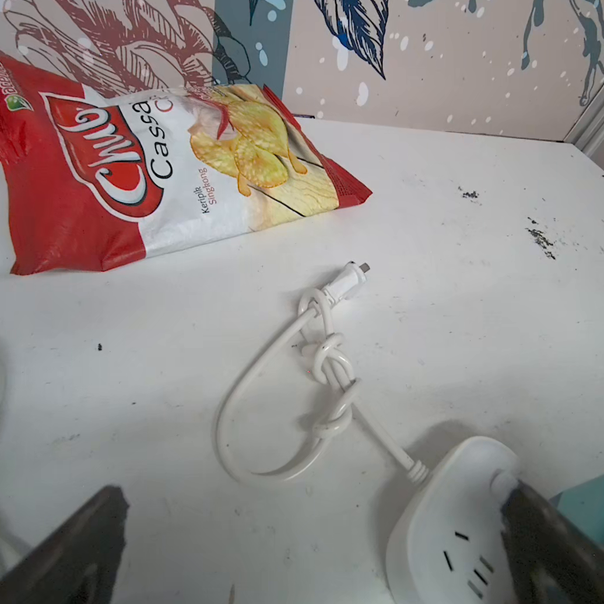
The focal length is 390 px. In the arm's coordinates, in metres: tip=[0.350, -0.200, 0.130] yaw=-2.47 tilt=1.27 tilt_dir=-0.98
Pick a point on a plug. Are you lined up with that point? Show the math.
Plug: at (347, 281)
Going straight down, the gripper lands at: (240, 601)
Error right in the picture ≈ 0.058 m
Error up in the picture ≈ 0.186 m
Picture right, in the arm's axes = (cos(yaw), sin(yaw)) = (cos(-2.47), sin(-2.47)) = (-0.783, -0.622)
Picture up, in the arm's axes = (-sin(yaw), cos(yaw)) = (0.622, -0.783)
Move = error right × picture right + error up × picture up = 0.058 × (-0.783, -0.622) + 0.186 × (0.622, -0.783) = (0.070, -0.182) m
New position = tip + move = (0.350, -0.200) + (0.070, -0.182) = (0.420, -0.382) m
Length of the move = √(0.070² + (-0.182)²) = 0.195 m
Lined up (within 0.02 m)? 0.195 ≥ 0.02, so no
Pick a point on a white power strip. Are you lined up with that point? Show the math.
White power strip: at (445, 555)
Going straight down, the gripper lands at: (240, 601)
Error right in the picture ≈ 0.089 m
Error up in the picture ≈ 0.014 m
Picture right, in the arm's axes = (cos(yaw), sin(yaw)) = (cos(-2.47), sin(-2.47)) = (-0.783, -0.622)
Picture up, in the arm's axes = (-sin(yaw), cos(yaw)) = (0.622, -0.783)
Move = error right × picture right + error up × picture up = 0.089 × (-0.783, -0.622) + 0.014 × (0.622, -0.783) = (-0.061, -0.066) m
New position = tip + move = (0.350, -0.200) + (-0.061, -0.066) = (0.289, -0.266) m
Length of the move = √((-0.061)² + (-0.066)²) = 0.090 m
Lined up (within 0.02 m)? 0.090 ≥ 0.02, so no
